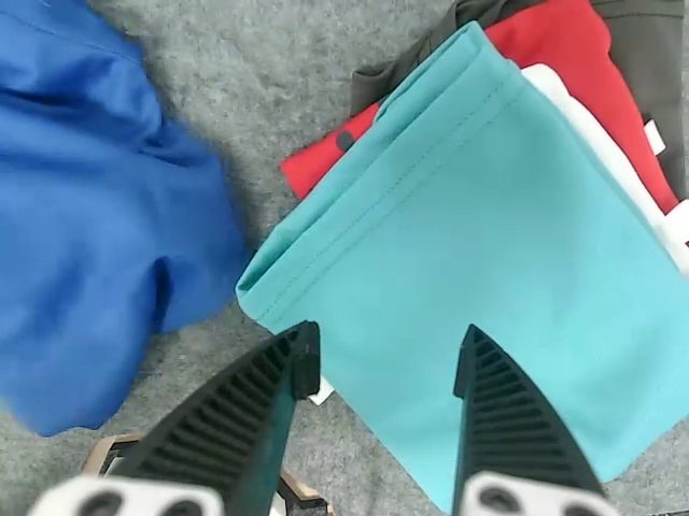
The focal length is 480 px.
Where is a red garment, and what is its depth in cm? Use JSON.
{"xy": [561, 34], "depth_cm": 19.0}
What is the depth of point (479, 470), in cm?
8.2
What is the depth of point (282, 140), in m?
0.23
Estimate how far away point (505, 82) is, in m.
0.15
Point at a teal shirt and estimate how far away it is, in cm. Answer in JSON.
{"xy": [469, 212], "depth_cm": 17.4}
